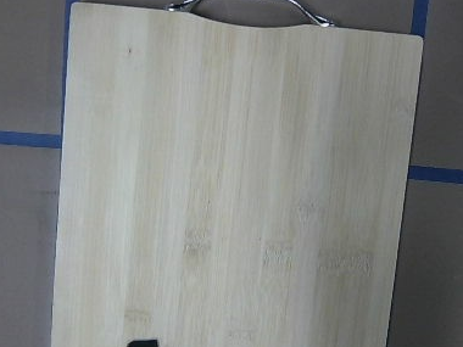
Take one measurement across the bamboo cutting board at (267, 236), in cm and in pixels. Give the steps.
Actual size ≈ 24.2 cm
Edge pixels: (58, 216), (396, 249)
Size in pixels = √((396 − 58)² + (249 − 216)²) = 340 px
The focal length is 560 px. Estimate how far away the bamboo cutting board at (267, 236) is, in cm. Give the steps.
Depth = focal length × actual size / size in pixels = 560 × 24.2 / 340 = 39.9 cm
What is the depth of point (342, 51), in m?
0.39
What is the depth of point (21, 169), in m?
0.41
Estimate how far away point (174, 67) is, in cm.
39.1
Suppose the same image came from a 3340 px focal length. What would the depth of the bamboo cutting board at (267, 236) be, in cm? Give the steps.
Depth = focal length × actual size / size in pixels = 3340 × 24.2 / 340 = 237.7 cm
